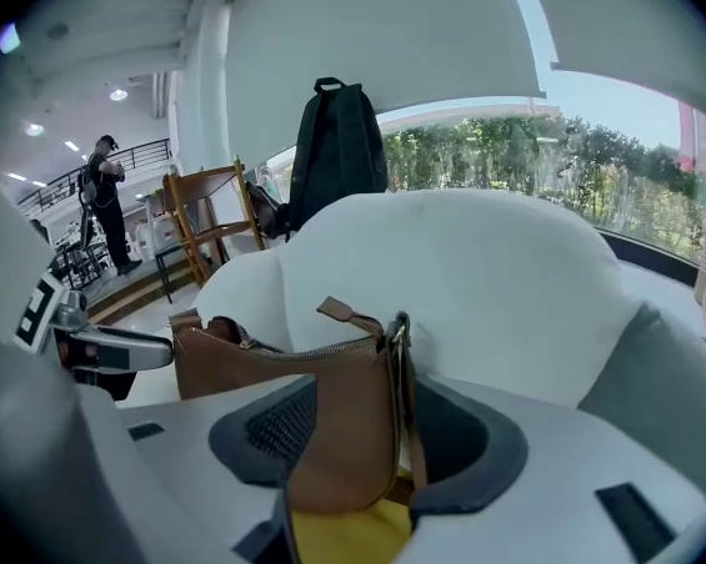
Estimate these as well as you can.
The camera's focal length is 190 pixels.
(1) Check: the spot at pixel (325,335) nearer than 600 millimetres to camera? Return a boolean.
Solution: true
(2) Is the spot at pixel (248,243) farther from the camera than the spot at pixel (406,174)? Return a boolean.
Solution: true
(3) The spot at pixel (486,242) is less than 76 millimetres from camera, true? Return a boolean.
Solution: false
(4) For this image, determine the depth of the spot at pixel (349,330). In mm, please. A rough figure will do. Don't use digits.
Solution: two hundred twenty-eight millimetres
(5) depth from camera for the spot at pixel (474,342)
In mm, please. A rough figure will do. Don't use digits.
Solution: one hundred forty-nine millimetres
